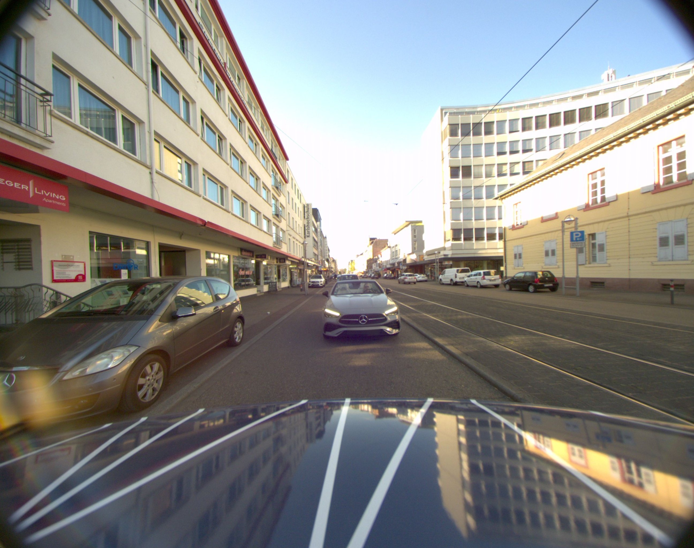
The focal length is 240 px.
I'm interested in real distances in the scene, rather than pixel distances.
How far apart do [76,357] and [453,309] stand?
1033cm

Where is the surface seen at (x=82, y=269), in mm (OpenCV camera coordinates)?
(-6655, -186, 6106)

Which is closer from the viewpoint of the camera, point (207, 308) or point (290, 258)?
point (207, 308)

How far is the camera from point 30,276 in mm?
5161

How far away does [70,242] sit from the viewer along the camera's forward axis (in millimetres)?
5838

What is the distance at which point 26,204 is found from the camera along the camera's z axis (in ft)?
13.0

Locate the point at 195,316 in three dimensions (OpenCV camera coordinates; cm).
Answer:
(-256, 66, 408)

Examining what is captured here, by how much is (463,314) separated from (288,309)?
26.1 ft

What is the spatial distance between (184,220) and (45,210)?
3352 mm

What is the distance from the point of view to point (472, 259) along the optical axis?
3587cm

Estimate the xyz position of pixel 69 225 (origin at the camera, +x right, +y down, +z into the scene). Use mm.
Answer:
(-6650, -1232, 5815)

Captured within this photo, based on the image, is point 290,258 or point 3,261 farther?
point 290,258

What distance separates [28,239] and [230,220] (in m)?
9.58

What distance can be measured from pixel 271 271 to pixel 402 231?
162 ft

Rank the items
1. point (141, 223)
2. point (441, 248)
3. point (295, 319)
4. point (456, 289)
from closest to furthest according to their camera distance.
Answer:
point (141, 223) → point (295, 319) → point (456, 289) → point (441, 248)

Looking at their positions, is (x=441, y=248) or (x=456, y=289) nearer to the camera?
(x=456, y=289)

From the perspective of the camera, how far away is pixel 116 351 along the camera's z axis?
2718 mm

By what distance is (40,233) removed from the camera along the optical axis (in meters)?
5.24

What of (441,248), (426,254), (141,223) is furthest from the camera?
(426,254)

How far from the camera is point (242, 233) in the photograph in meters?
16.1

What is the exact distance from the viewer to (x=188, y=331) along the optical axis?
374cm

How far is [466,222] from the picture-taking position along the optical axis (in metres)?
37.3

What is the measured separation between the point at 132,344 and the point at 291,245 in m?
29.7
